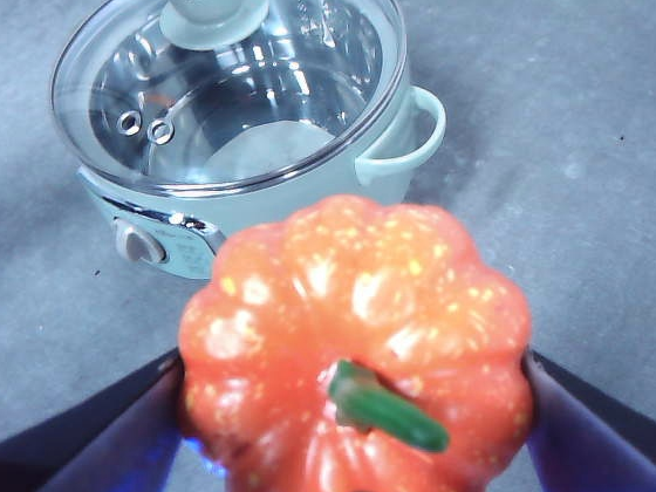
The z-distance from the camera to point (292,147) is 48.1 cm.
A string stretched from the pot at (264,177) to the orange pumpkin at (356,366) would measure 22.0 cm.
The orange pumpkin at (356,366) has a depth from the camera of 9.7 cm.
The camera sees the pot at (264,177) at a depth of 30.4 cm.
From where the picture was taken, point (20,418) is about 39.4 cm away.
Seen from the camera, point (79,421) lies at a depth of 7.9 cm.
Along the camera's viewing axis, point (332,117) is 47.5 cm out.
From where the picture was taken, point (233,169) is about 47.9 cm away.
